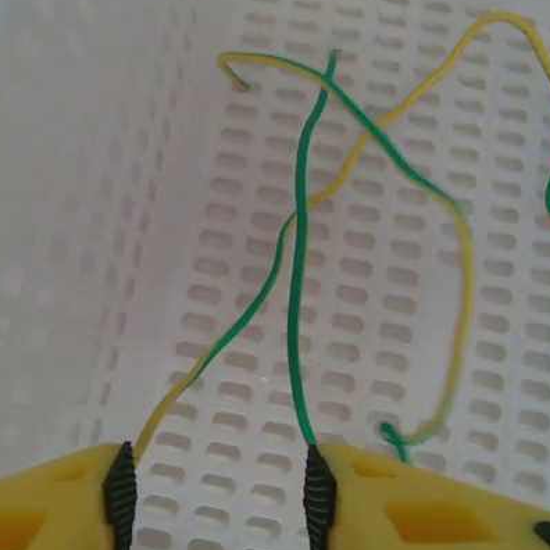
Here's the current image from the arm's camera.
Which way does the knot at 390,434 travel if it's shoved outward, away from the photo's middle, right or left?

right

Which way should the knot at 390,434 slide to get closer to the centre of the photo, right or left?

left

